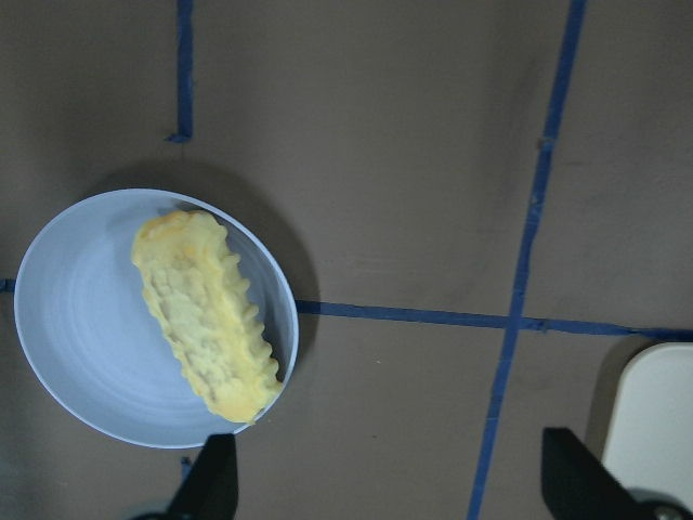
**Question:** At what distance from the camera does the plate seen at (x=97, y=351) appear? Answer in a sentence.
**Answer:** The camera is 39 cm from the plate seen at (x=97, y=351).

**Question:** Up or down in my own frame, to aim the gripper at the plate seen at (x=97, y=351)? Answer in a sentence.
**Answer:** To aim directly at the plate seen at (x=97, y=351), the end effector must shift, in its own frame, down.

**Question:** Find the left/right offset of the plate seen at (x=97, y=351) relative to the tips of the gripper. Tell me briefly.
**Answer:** Roughly 21 cm to the left.

